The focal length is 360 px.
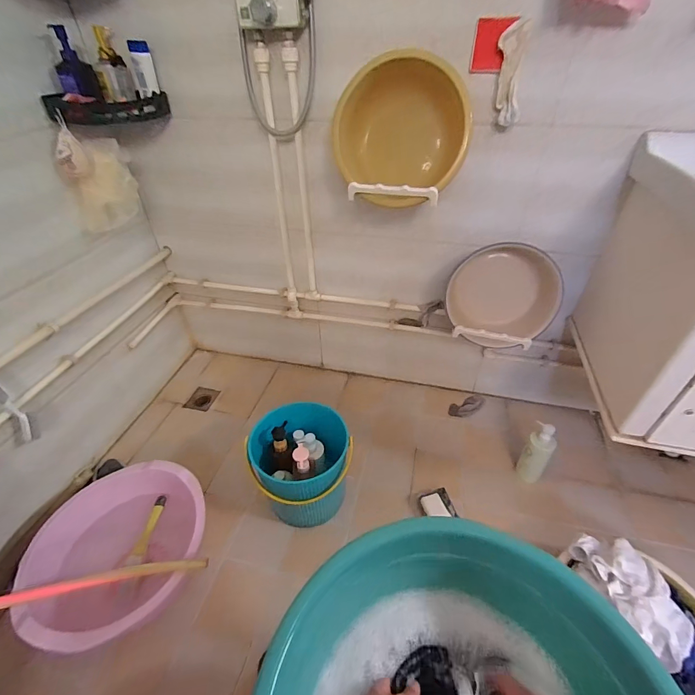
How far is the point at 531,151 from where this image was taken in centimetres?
87.6

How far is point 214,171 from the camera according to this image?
120.5cm

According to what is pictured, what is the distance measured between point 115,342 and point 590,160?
4.705 ft

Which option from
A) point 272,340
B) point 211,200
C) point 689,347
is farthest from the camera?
point 272,340

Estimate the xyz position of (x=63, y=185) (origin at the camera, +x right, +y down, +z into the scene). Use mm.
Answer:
(-758, -433, 973)

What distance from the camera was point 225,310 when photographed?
56.98 inches

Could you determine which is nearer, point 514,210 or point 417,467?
point 514,210

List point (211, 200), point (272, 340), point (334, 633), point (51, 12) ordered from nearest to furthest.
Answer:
point (334, 633), point (51, 12), point (211, 200), point (272, 340)

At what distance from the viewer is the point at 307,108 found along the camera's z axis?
914 mm

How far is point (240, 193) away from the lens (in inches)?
50.06

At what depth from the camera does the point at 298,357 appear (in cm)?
149.6

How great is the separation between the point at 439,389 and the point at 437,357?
0.137m

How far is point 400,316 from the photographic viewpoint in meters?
1.250

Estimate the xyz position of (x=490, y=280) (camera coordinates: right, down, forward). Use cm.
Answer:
(41.8, -19.7, 106.7)

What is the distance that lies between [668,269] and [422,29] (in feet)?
2.357

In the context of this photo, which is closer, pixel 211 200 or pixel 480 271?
pixel 480 271

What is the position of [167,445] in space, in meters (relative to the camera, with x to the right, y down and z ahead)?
(-0.630, 0.343, 1.278)

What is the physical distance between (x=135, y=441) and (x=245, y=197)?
0.929 meters

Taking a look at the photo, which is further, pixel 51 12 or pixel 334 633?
pixel 51 12

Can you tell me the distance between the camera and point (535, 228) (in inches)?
39.42

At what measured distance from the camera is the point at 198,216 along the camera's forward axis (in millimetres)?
1304

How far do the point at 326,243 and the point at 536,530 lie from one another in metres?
1.057

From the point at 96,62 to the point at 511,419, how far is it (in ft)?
5.249
